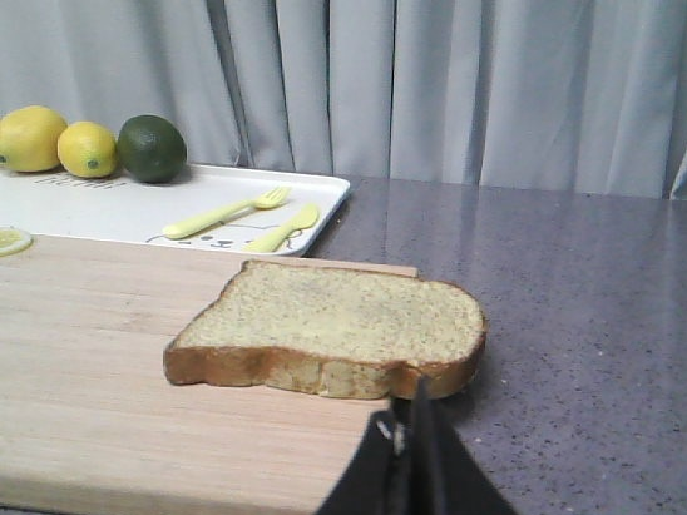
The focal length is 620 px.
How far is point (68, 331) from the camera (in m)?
0.318
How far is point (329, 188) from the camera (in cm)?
67.2
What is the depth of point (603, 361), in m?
0.356
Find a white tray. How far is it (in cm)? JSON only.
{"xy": [120, 209], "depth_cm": 56.3}
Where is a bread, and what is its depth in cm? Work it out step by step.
Location: (321, 331)
Endpoints: (192, 320), (483, 343)
Apparent size = √((483 − 192)² + (343 − 320)²) = 292 px
Real size ≈ 14.0 cm
Depth = focal length × real size / apparent size = 620 × 14.0 / 292 = 29.7 cm
